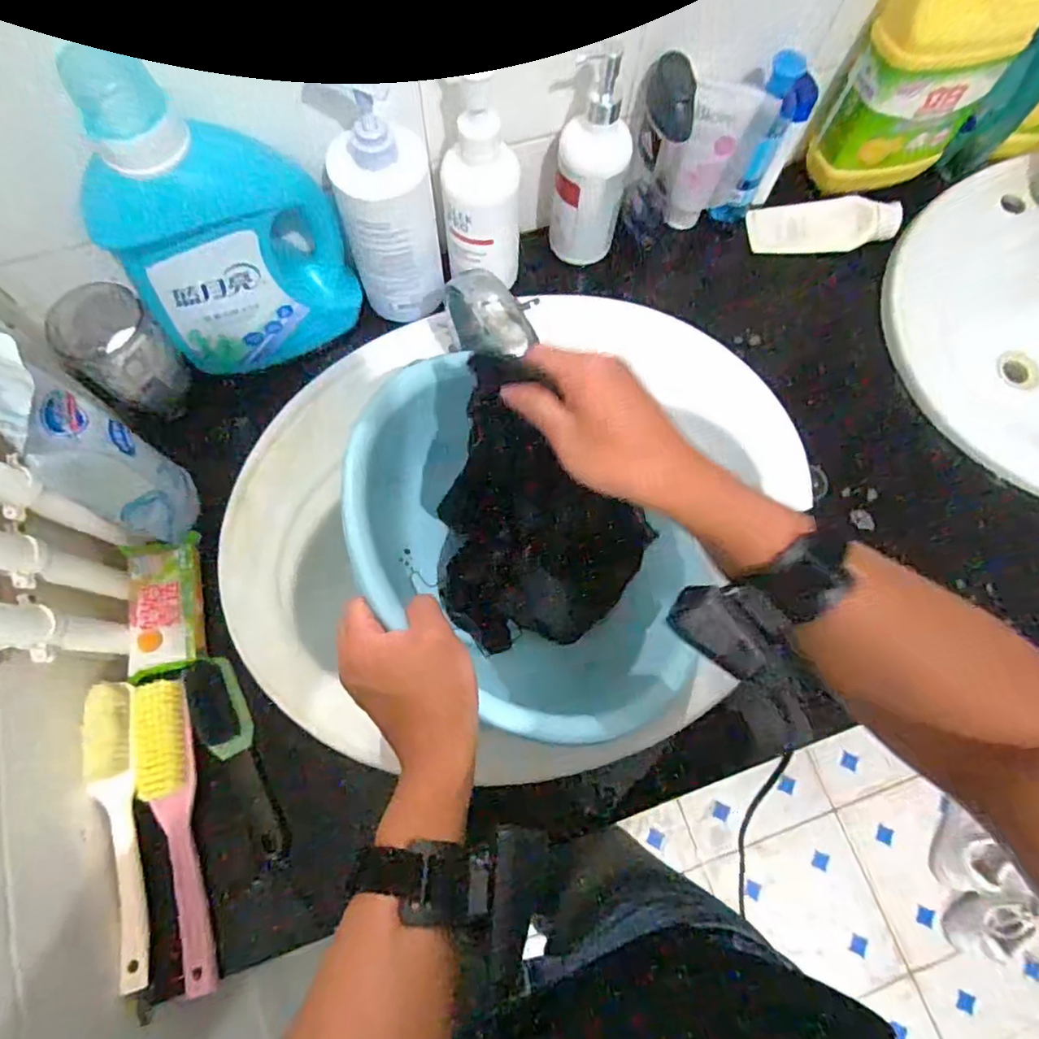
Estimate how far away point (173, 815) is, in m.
0.43
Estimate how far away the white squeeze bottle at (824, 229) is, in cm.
66.2
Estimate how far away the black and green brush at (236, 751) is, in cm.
48.0
